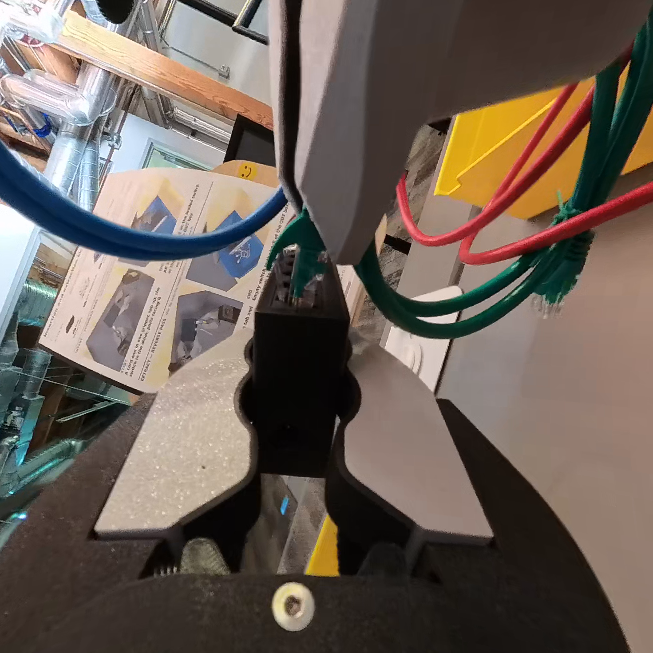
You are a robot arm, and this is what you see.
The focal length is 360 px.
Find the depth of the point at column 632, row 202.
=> 10.0cm.
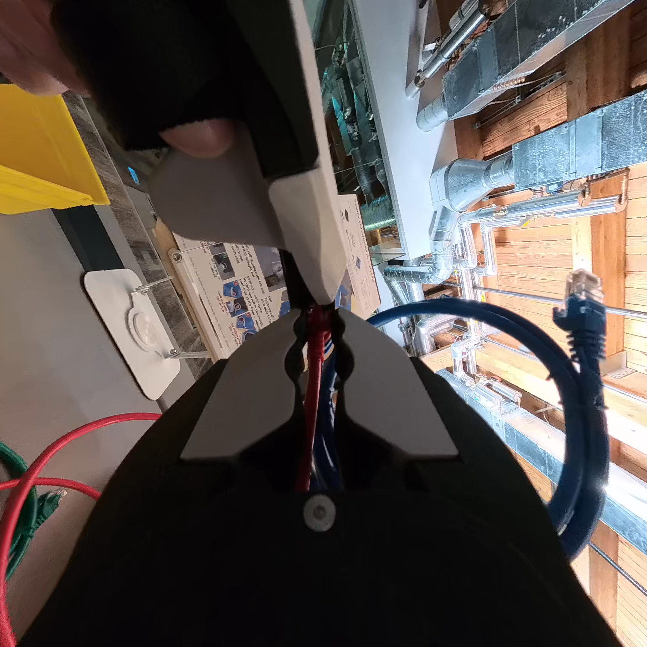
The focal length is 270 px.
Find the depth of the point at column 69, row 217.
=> 41.2cm.
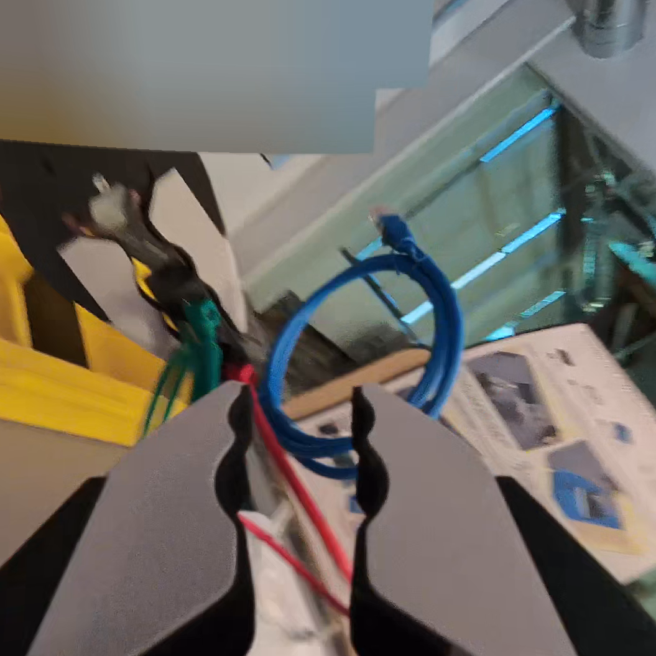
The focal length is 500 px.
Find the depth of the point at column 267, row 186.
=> 375.4cm.
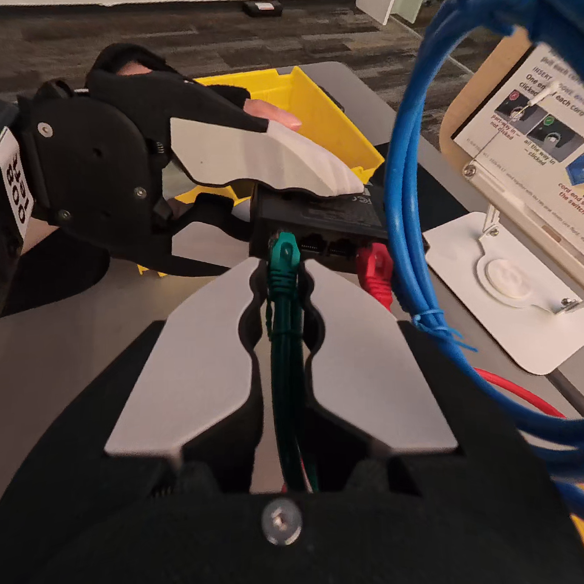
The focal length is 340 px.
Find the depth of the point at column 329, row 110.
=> 44.4cm.
